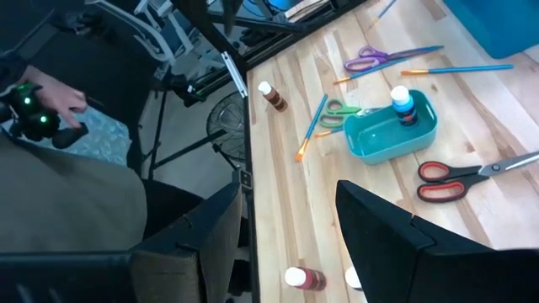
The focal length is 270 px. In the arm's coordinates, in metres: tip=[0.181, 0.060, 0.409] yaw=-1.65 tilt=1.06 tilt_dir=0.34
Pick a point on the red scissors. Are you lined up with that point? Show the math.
Red scissors: at (459, 178)
Spot straight below the gripper: (443, 283)
Offset right in the picture: about 0.068 m
Offset up in the picture: about 0.151 m
Picture right, in the arm's axes = (cos(yaw), sin(yaw)) = (cos(-1.65), sin(-1.65)) = (-0.079, -0.997)
Picture up, in the arm's axes = (-sin(yaw), cos(yaw)) = (0.997, -0.079)
Move = offset right * picture right + offset up * picture up = 0.068 * (-0.079, -0.997) + 0.151 * (0.997, -0.079) = (0.145, -0.080) m
Goal = tip + move = (0.181, 0.060) + (0.145, -0.080) = (0.326, -0.020) m
Length of the move = sqrt(0.145^2 + (-0.080)^2) = 0.166 m
Lined up (within 0.02 m)? 0.166 >= 0.02, so no
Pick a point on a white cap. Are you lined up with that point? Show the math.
White cap: at (295, 274)
Spot straight below the gripper: (443, 283)
Offset right in the picture: about -0.190 m
Offset up in the picture: about 0.016 m
Picture right, in the arm's axes = (cos(yaw), sin(yaw)) = (cos(-1.65), sin(-1.65)) = (-0.079, -0.997)
Picture up, in the arm's axes = (-sin(yaw), cos(yaw)) = (0.997, -0.079)
Move = offset right * picture right + offset up * picture up = -0.190 * (-0.079, -0.997) + 0.016 * (0.997, -0.079) = (0.031, 0.188) m
Goal = tip + move = (0.181, 0.060) + (0.031, 0.188) = (0.212, 0.248) m
Length of the move = sqrt(0.031^2 + 0.188^2) = 0.191 m
Lined up (within 0.02 m)? 0.191 >= 0.02, so no
